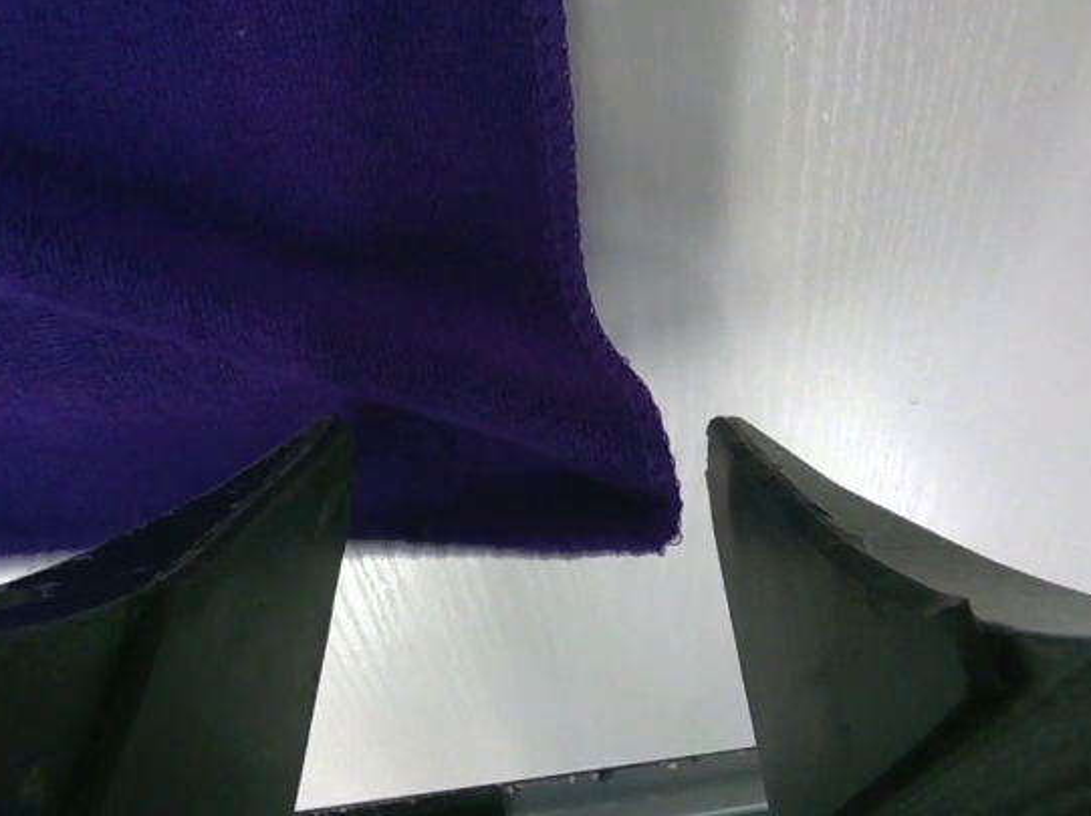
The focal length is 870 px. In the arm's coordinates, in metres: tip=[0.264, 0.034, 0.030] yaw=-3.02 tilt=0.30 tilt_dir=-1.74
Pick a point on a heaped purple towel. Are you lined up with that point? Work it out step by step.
Heaped purple towel: at (134, 172)
Spot straight below the gripper: (525, 420)
Gap right in the image ≈ -0.060 m
Gap up in the image ≈ 0.044 m
Image right, in the arm's axes = (cos(yaw), sin(yaw)) = (cos(-3.02), sin(-3.02)) = (-0.993, -0.121)
Image up, in the arm's axes = (-sin(yaw), cos(yaw)) = (0.121, -0.993)
Move = gap right × image right + gap up × image up = -0.060 × (-0.993, -0.121) + 0.044 × (0.121, -0.993) = (0.065, -0.036) m
Target = tip + move = (0.264, 0.034) + (0.065, -0.036) = (0.329, -0.002) m
Length of the move = √(0.065² + (-0.036)²) = 0.074 m
Lined up (within 0.02 m)? 0.074 ≥ 0.02, so no
